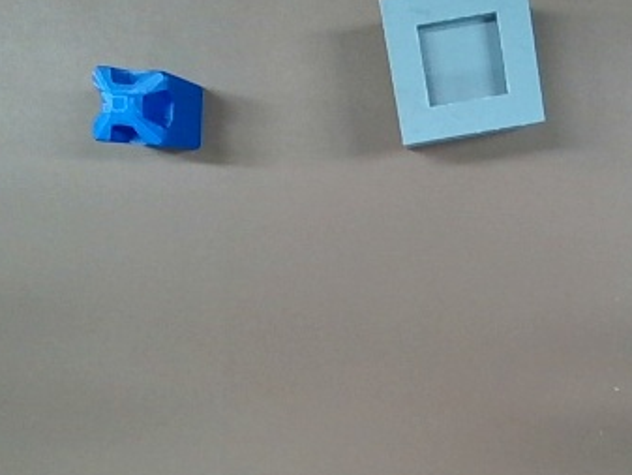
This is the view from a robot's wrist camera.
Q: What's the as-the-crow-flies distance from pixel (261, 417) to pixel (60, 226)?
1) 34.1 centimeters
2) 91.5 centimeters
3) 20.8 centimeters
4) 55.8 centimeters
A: 3)
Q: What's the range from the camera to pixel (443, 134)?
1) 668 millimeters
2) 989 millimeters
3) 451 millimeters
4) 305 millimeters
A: 3)
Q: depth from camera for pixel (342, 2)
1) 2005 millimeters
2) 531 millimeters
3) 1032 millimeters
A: 2)
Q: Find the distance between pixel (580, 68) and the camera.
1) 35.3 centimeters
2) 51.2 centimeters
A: 2)
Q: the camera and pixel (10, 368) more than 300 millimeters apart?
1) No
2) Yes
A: 2)
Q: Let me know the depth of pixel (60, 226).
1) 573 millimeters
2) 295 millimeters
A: 1)
